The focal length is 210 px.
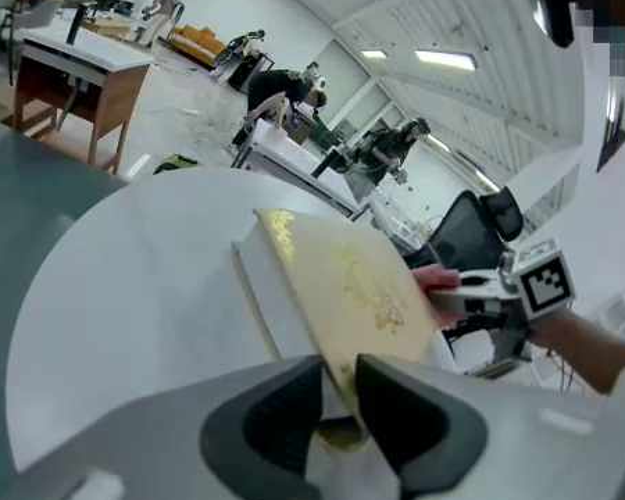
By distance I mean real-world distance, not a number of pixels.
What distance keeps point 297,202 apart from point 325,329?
0.710 ft

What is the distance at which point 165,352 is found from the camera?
0.310ft

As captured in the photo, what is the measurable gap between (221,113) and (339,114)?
11.086ft

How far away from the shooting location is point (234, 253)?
16.2 centimetres

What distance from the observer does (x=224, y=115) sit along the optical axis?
9.489ft

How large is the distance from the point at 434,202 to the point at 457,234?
4.73 meters

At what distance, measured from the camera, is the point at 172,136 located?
1.79 meters

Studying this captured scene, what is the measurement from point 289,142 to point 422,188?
5.06m

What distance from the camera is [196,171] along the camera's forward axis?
19.6cm

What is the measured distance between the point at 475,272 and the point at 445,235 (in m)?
0.84

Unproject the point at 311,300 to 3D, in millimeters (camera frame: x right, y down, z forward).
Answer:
(-1, 31, 123)

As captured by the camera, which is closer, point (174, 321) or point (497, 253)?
point (174, 321)

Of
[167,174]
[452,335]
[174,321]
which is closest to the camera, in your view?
[174,321]

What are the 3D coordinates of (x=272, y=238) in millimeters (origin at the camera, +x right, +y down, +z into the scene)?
(-25, -8, 133)

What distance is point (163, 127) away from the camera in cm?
175.6

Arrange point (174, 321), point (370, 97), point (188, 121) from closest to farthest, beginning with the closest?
1. point (174, 321)
2. point (188, 121)
3. point (370, 97)

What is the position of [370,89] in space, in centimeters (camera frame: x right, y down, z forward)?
(142.2, -429.6, 458.0)

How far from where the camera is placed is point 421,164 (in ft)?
16.25

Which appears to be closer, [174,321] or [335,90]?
[174,321]

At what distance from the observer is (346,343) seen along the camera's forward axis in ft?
0.39

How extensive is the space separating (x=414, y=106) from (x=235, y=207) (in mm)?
6397

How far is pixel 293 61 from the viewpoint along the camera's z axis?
13.965ft

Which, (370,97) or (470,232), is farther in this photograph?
(370,97)
